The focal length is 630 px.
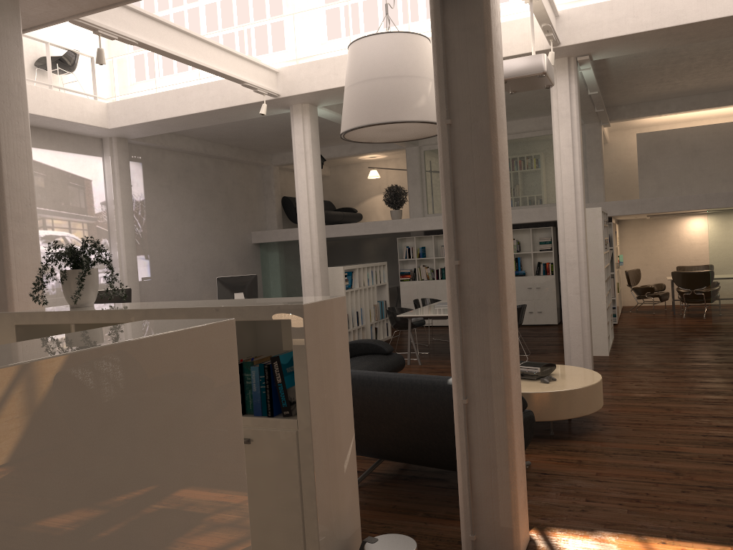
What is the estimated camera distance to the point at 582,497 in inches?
210

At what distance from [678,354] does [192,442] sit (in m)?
10.7

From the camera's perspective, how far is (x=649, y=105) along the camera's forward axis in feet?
50.1

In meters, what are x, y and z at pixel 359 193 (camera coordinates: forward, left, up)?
(22.75, 0.24, 2.94)

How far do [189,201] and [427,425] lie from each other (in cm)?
1276

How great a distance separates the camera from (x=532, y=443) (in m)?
6.83

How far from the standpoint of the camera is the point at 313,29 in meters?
12.1

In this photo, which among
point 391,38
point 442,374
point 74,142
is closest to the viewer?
point 391,38

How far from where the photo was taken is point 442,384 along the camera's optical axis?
16.5 feet

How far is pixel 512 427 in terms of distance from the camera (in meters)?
4.27

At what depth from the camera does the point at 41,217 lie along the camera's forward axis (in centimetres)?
1238

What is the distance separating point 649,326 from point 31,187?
1332 centimetres

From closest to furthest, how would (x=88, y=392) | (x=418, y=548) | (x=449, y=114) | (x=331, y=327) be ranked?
(x=88, y=392) < (x=331, y=327) < (x=449, y=114) < (x=418, y=548)

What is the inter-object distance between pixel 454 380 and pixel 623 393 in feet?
17.4

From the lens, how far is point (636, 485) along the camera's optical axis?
18.1ft

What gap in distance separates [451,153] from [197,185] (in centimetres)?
1355

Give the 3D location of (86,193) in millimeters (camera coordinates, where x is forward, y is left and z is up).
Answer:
(13427, 5912, 1734)

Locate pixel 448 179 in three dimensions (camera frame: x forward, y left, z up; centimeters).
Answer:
(432, -56, 65)

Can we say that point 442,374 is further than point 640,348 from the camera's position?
No

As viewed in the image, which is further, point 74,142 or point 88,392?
point 74,142

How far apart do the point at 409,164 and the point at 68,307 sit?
553 inches

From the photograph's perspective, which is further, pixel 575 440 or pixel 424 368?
pixel 424 368

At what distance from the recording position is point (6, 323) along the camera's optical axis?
4.42 meters
